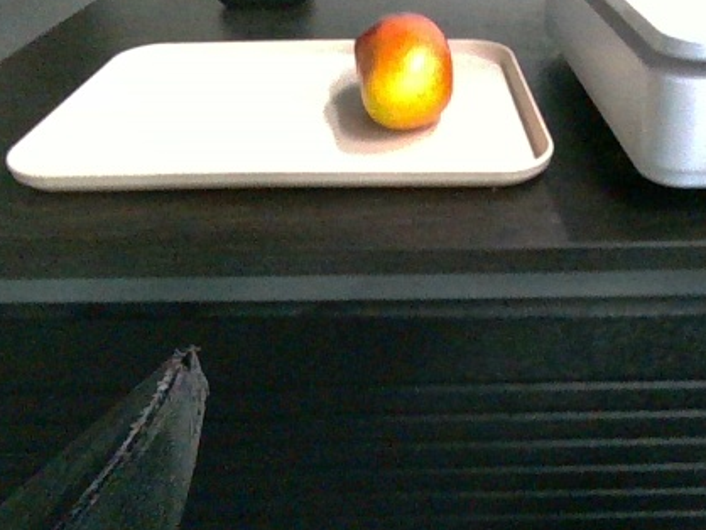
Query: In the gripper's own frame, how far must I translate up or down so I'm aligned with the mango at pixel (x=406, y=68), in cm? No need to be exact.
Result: It's 6 centimeters down in the gripper's frame.
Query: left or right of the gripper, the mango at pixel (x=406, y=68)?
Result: Looks like left.
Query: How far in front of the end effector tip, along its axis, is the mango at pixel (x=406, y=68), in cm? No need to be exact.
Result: About 30 centimeters.
